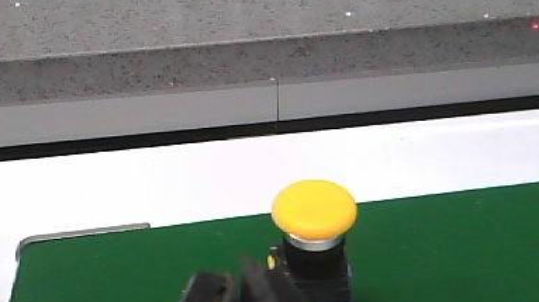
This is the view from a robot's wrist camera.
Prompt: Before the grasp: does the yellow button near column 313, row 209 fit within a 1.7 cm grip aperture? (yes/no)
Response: No.

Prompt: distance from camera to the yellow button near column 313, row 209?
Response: 31.6 cm.

